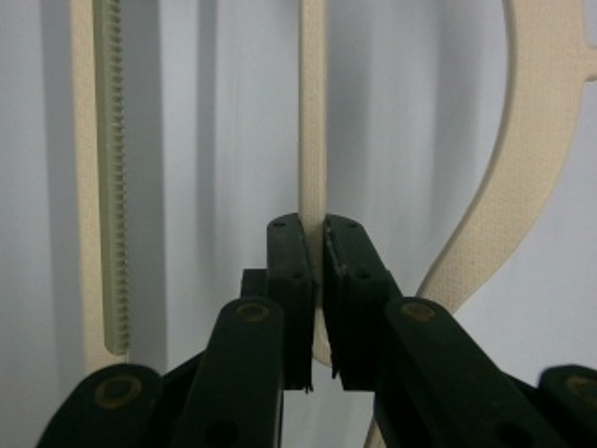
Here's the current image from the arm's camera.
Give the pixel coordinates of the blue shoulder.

No blue shoulder visible.

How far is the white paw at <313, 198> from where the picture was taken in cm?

Not in view.

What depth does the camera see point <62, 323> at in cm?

About 12.5 cm.

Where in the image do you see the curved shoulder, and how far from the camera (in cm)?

<527, 159>, 8.5 cm

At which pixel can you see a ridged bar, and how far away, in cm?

<109, 187>, 8.9 cm

